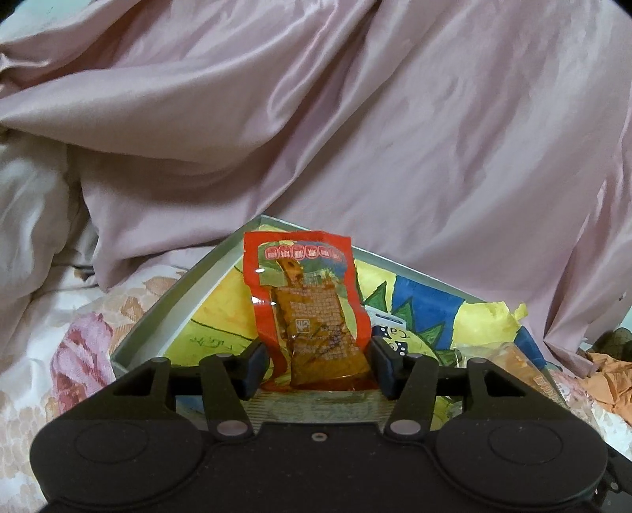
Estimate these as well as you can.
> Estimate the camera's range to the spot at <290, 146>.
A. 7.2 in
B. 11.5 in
B.
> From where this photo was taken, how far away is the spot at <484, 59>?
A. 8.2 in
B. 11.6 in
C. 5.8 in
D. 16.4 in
B.
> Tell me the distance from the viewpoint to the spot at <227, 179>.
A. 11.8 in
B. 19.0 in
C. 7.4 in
A.
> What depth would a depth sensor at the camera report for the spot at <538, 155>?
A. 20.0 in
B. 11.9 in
B.
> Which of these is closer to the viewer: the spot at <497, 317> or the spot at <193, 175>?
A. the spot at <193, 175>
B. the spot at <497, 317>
A.
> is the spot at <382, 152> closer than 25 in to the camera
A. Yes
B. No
A.
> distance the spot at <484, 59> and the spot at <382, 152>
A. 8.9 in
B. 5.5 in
A.
